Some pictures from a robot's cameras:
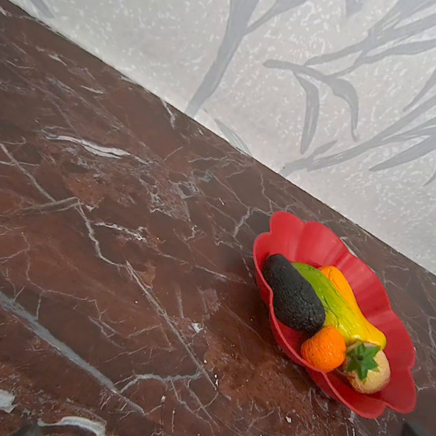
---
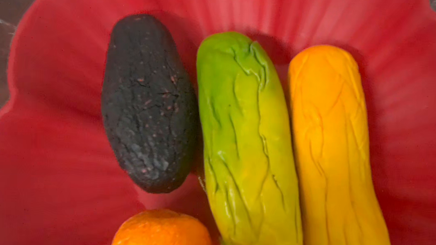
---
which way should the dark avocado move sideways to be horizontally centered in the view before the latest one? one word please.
left
